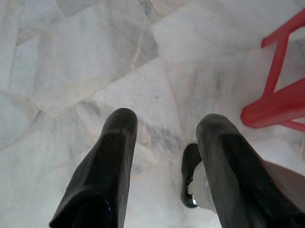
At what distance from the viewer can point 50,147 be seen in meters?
0.683

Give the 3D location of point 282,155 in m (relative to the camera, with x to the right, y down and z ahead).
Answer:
(0.426, 0.137, 0.636)

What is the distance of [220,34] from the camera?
721mm

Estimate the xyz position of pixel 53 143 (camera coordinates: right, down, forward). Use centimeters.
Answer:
(-35.8, 10.3, 68.5)

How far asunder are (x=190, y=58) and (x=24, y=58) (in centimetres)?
64.5

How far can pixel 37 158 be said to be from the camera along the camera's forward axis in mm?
680

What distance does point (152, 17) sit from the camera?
0.744 meters

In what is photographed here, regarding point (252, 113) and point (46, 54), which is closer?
point (252, 113)

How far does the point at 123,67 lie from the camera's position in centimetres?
71.4

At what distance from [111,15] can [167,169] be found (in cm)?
62.6

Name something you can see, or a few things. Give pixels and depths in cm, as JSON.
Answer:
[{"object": "marble floor", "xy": [71, 61], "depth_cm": 73.4}]

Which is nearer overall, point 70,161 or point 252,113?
point 252,113

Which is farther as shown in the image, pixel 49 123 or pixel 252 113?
pixel 49 123

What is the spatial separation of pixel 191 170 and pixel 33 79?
26.10 inches

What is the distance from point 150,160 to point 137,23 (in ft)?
1.705

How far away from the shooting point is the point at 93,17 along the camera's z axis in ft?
2.494

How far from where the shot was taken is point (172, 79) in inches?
27.36

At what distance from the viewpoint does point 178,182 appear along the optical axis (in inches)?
24.99
